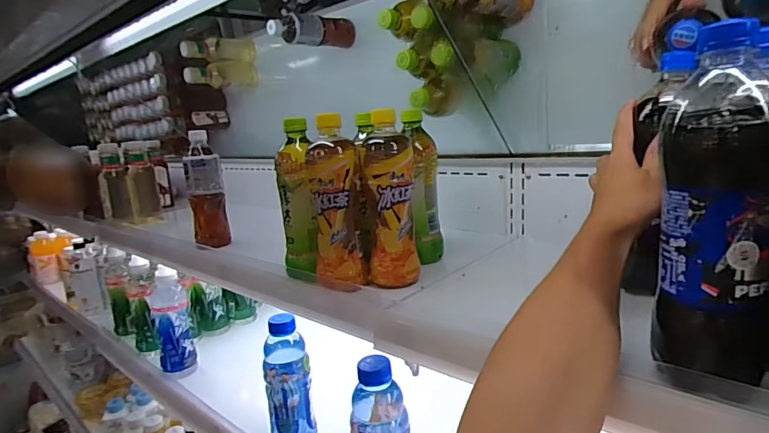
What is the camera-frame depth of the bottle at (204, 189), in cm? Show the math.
Edges: (197, 130), (214, 247)
Actual span parallel to the image plane ~ 22.2 cm
Span in the image = sqrt((214 - 197)**2 + (247 - 130)**2) = 118 px
Focal length ~ 450 px
Depth = focal length * actual span / span in the image = 450 * 22.2 / 118 = 84.7 cm
